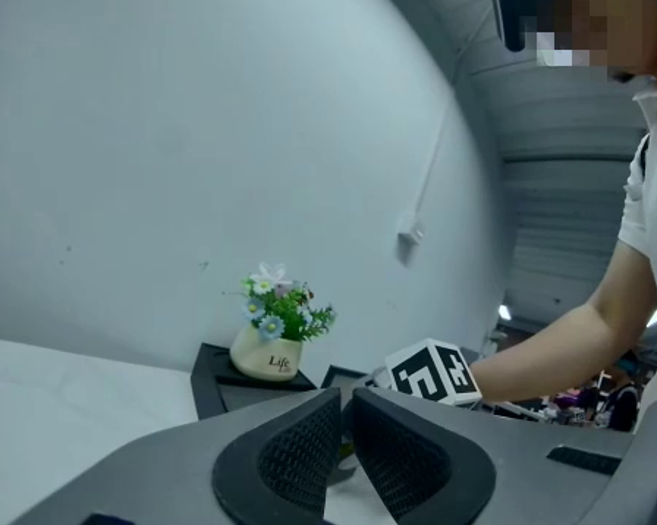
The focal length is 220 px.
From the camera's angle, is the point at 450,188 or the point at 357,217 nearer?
the point at 357,217

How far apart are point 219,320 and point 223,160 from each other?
315mm

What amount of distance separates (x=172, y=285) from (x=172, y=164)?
21.6cm

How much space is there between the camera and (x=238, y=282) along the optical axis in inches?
17.24

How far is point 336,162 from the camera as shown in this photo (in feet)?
1.79

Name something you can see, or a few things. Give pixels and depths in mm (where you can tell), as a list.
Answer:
- flower pot (269, 355): 337 mm
- dark box (214, 380): 276 mm
- white table (2, 399)

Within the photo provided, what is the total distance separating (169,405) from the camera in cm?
27.0

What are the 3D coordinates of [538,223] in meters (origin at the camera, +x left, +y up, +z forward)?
(-2.247, 0.471, 1.809)

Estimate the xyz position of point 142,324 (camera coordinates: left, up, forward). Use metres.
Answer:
(0.342, -0.107, 0.334)

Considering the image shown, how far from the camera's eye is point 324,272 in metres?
0.56

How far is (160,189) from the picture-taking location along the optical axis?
0.34 m

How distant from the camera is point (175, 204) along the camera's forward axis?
0.36m

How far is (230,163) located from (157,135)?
0.15 m

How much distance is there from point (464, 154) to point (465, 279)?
69.2 cm

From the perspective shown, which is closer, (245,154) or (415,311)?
(245,154)

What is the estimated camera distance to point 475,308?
4.470ft

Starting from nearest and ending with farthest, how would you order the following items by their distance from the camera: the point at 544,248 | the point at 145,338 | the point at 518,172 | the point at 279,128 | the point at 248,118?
the point at 145,338 → the point at 248,118 → the point at 279,128 → the point at 518,172 → the point at 544,248

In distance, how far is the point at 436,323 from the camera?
0.99m
